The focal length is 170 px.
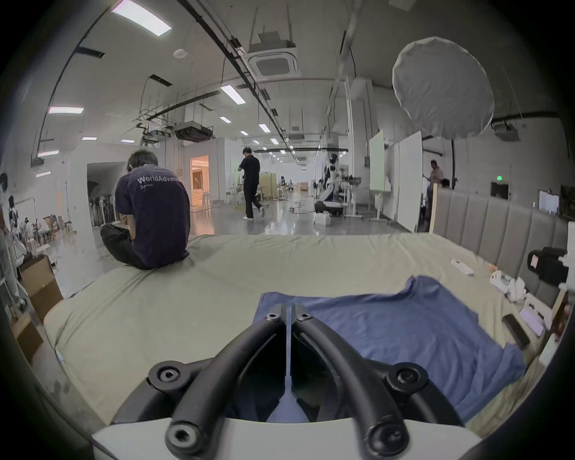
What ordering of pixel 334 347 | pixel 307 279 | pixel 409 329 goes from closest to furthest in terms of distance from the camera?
pixel 334 347 < pixel 409 329 < pixel 307 279

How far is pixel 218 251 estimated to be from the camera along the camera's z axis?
0.85 metres

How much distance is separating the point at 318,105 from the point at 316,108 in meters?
0.21

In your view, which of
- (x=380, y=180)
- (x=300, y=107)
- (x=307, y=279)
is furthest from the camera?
(x=300, y=107)

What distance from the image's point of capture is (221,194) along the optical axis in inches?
270.57

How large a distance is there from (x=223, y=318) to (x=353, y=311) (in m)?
0.35

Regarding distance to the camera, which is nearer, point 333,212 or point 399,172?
point 399,172

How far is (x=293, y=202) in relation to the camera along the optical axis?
642.2 centimetres

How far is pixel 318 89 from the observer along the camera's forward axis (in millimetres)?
5151

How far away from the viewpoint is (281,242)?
0.97 meters

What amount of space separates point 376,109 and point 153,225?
7406mm

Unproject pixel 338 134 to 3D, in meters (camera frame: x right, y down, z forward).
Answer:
(2.257, -4.274, 6.596)

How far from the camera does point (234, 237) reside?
109.1 centimetres

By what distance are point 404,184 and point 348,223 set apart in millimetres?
1451

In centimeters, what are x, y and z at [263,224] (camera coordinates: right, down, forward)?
(-53.1, -13.8, 365.3)

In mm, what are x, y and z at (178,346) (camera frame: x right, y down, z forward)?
(-248, 263, 275)

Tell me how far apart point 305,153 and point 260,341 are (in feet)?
25.68

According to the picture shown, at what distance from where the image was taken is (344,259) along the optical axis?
0.73 m

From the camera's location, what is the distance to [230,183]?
275.30 inches

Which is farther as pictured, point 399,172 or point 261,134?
point 261,134

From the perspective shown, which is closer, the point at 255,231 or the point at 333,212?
the point at 255,231

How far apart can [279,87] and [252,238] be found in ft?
23.38

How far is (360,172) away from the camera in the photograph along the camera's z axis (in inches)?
212.90
